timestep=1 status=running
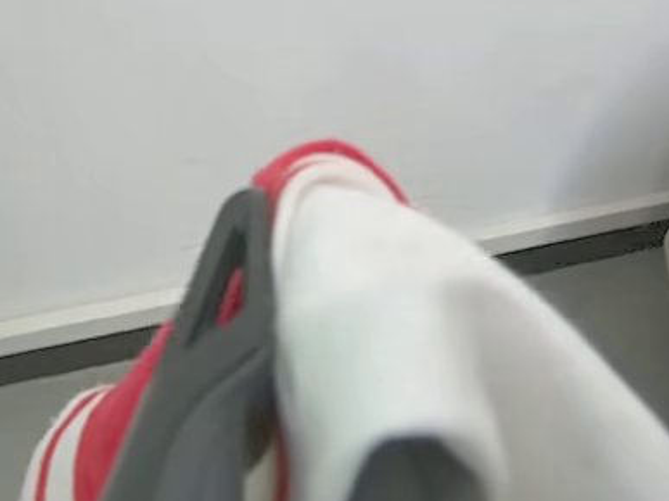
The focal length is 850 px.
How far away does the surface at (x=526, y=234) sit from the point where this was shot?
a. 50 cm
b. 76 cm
b. 76 cm
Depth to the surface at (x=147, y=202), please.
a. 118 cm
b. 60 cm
b. 60 cm
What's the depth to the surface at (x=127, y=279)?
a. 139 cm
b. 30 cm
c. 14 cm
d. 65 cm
d. 65 cm
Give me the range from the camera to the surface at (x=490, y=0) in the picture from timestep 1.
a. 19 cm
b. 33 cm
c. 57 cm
c. 57 cm
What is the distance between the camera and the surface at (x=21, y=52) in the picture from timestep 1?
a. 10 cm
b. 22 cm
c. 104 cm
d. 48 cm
d. 48 cm
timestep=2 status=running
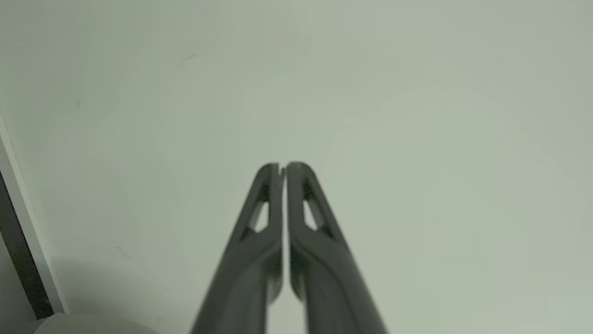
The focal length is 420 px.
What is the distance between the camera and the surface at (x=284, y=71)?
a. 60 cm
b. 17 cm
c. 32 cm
a. 60 cm
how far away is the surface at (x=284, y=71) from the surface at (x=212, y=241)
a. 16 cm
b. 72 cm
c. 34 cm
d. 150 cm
c. 34 cm
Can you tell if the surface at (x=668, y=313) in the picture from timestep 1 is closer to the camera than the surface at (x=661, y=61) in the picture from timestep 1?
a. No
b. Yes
a. No
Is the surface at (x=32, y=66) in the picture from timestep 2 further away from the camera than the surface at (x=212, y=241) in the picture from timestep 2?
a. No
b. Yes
a. No
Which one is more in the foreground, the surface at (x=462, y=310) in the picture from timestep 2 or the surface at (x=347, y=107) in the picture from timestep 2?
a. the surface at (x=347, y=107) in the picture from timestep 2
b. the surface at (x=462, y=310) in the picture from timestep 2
a. the surface at (x=347, y=107) in the picture from timestep 2
